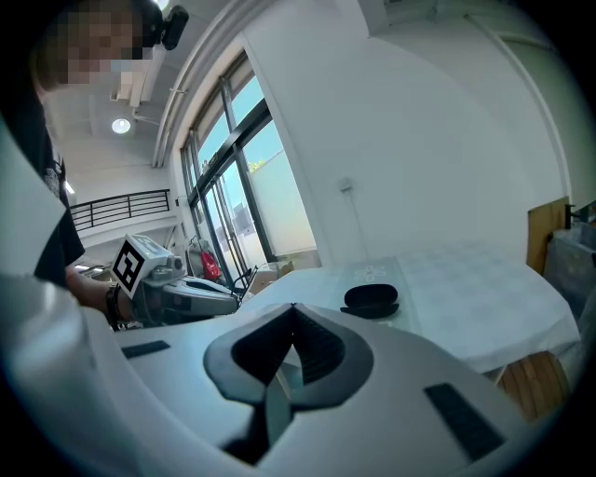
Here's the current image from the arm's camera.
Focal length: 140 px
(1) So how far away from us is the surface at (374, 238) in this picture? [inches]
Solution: Its depth is about 35.7in.
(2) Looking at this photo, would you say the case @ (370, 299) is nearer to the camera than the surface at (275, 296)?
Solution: Yes
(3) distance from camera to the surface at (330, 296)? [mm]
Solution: It's about 525mm away.
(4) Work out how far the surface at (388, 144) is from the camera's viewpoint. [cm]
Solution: 71.3cm or so.
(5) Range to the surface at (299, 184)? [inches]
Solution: Approximately 43.4in.
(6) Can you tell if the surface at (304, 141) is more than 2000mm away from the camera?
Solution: No
